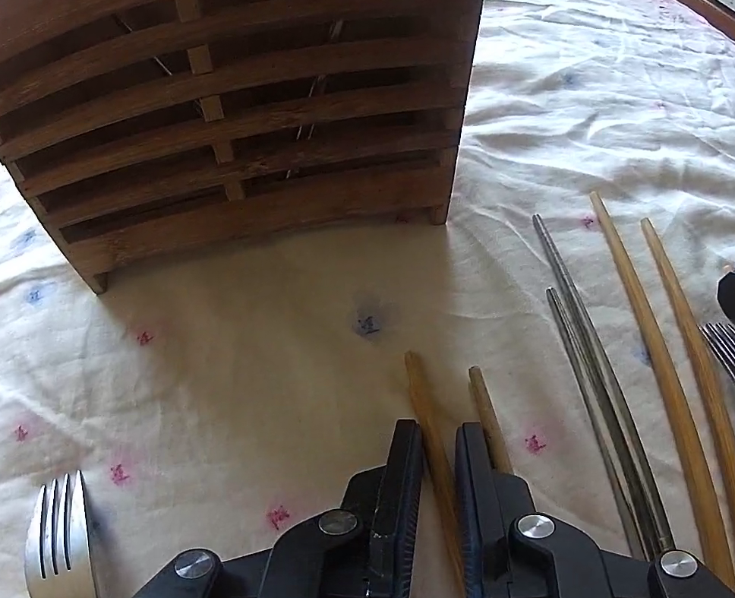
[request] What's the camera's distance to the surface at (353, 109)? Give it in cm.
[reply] Approximately 12.4 cm.
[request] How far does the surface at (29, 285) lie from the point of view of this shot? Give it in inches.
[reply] Approximately 6.3 in.
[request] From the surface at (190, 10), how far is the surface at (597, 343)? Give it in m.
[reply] Approximately 0.150 m.
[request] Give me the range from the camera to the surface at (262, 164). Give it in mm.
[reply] Approximately 133 mm.
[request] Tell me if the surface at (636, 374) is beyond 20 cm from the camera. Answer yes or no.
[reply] No.
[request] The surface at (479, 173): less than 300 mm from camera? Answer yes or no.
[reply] Yes.
